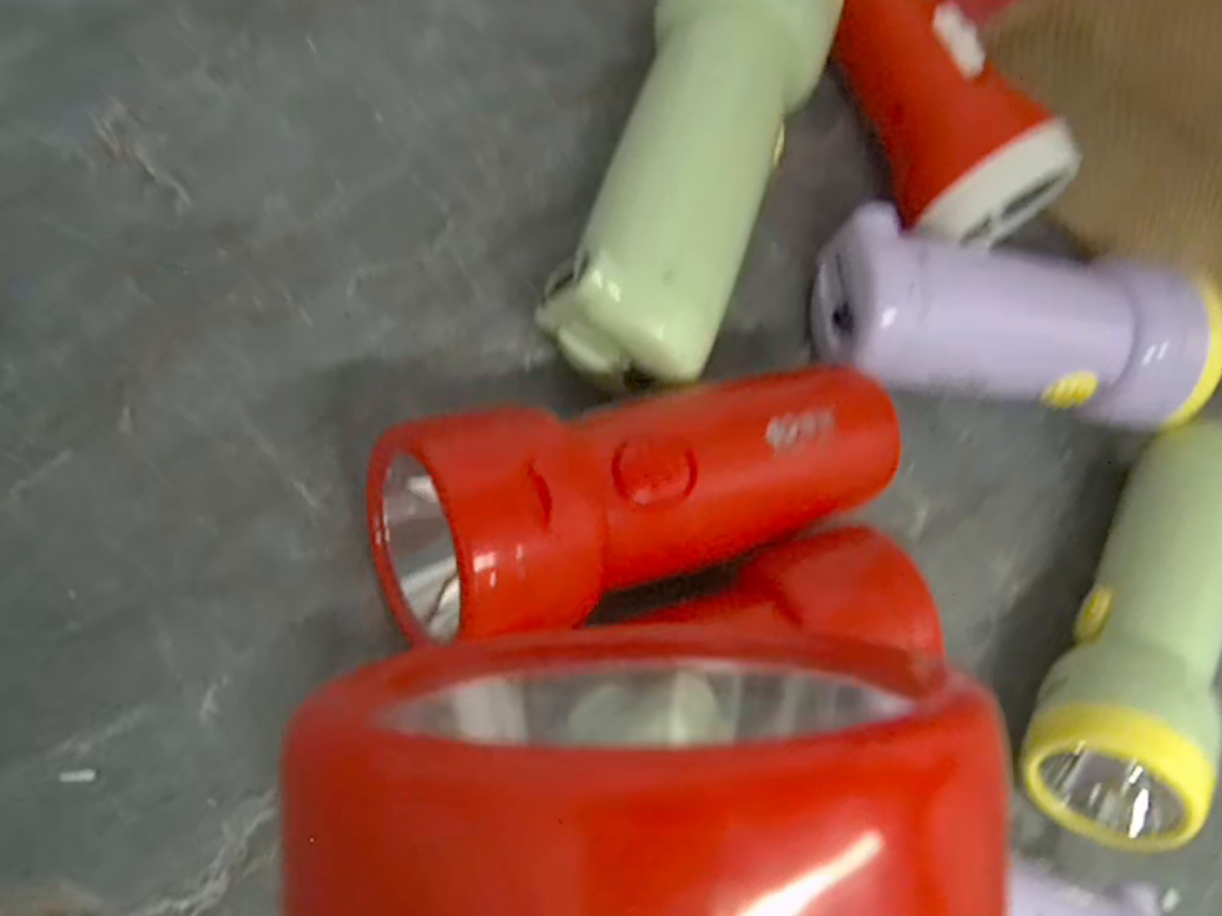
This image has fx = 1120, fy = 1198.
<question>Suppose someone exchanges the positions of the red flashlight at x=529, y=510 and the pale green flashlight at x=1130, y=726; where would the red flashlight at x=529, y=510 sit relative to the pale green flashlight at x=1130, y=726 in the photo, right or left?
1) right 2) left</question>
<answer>1)</answer>
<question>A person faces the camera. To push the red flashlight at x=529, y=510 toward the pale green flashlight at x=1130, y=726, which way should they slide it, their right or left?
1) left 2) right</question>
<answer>1)</answer>
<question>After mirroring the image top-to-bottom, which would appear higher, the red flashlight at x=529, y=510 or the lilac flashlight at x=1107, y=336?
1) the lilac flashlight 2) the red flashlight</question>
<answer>2)</answer>
